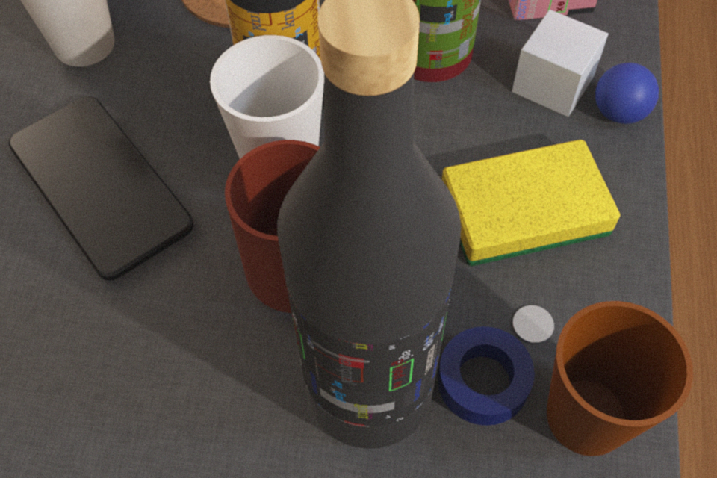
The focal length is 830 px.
Q: Please report the distance between the lens and the cup near [615, 376].
A: 0.485 m
Q: Please report the distance between the lens and the ball near [627, 92].
A: 0.572 m
Q: Please report the distance between the lens and the phone near [101, 187].
A: 0.572 m
Q: Please report the distance between the lens and the spot at [104, 212].
A: 0.561 m
Q: Please report the distance between the lens and the spot at [517, 342].
A: 0.497 m
